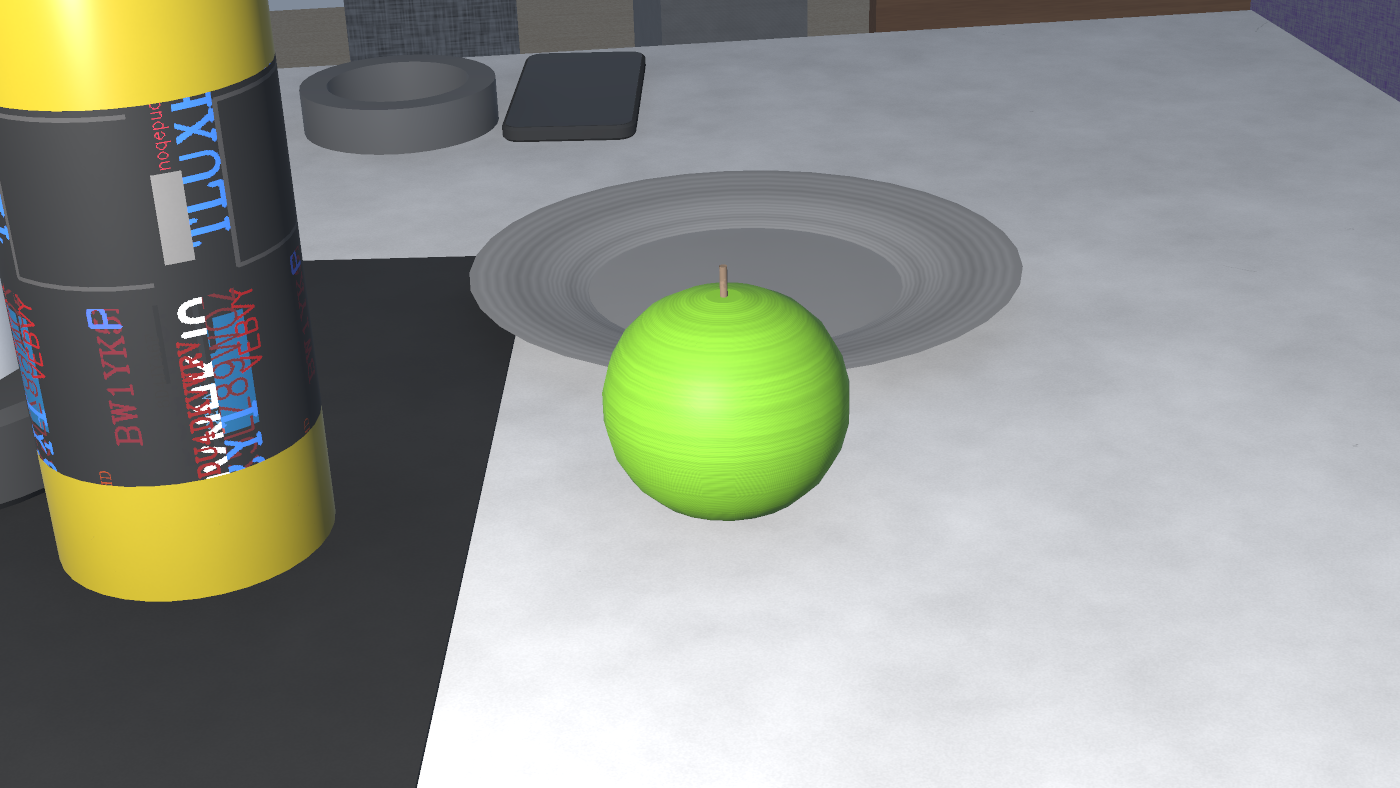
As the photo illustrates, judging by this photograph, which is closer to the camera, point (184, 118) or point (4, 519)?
point (184, 118)

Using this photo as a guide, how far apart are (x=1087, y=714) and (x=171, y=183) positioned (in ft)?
0.953

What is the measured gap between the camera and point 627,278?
772mm

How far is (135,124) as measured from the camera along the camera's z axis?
49.6 centimetres

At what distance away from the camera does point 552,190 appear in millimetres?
892

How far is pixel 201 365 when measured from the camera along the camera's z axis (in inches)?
20.89

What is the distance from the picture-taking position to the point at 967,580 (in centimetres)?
56.1

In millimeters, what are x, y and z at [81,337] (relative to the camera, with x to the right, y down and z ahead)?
(-176, -16, 522)

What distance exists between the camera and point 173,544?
551 millimetres

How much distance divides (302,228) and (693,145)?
0.211 m

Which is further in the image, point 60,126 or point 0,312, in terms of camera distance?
point 0,312

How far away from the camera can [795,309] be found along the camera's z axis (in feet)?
1.901

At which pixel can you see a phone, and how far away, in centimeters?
(576, 97), 100.3 centimeters

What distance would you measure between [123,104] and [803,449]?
0.222 meters

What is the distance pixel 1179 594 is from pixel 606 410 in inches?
7.28

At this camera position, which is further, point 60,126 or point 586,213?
point 586,213

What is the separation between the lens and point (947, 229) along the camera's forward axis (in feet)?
2.595

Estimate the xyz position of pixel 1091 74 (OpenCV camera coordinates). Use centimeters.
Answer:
(22.3, -18.2, 104.4)
